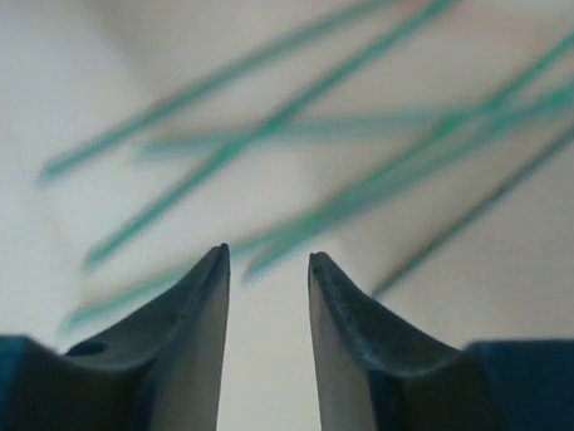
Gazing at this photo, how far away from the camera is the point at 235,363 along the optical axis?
0.730ft

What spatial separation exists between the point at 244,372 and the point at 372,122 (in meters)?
0.123

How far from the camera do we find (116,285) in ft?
0.716

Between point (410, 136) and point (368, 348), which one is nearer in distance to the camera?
point (368, 348)

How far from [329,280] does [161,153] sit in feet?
0.394

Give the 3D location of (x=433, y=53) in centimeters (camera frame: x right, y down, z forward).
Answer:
(6.0, -6.6, 20.0)

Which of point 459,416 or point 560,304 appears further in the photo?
point 560,304

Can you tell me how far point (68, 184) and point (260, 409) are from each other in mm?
132

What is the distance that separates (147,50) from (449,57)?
12.4 cm

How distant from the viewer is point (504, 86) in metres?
0.201

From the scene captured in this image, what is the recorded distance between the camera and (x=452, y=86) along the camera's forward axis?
0.663ft

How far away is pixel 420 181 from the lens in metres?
0.209

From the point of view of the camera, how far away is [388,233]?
0.212 meters

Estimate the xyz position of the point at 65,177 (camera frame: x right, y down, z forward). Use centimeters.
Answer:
(-9.6, -1.6, 21.1)

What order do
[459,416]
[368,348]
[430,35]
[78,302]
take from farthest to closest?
1. [78,302]
2. [430,35]
3. [368,348]
4. [459,416]

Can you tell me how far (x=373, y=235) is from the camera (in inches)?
8.37

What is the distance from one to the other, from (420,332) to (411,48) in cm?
14.6

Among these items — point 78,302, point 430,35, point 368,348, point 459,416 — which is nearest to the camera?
point 459,416

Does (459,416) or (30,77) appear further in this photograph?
(30,77)

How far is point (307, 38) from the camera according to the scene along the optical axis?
0.200 meters

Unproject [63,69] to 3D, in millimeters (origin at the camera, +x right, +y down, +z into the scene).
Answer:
(-95, -62, 204)

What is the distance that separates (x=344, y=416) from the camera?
0.235 feet

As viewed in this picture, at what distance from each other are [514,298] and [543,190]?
48 millimetres
